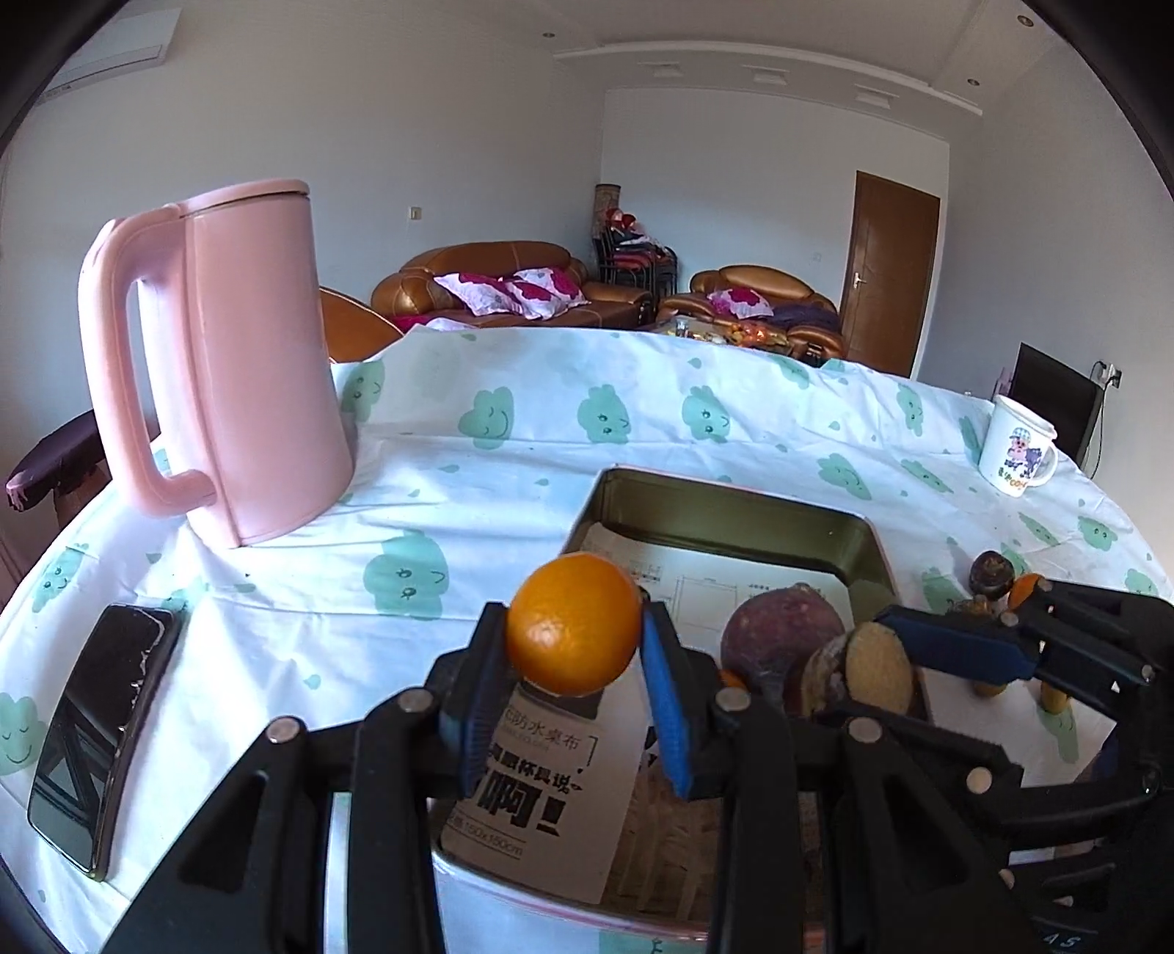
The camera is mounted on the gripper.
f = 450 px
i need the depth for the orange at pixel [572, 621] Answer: 10.3 centimetres
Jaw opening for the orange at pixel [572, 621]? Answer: 3.3 centimetres
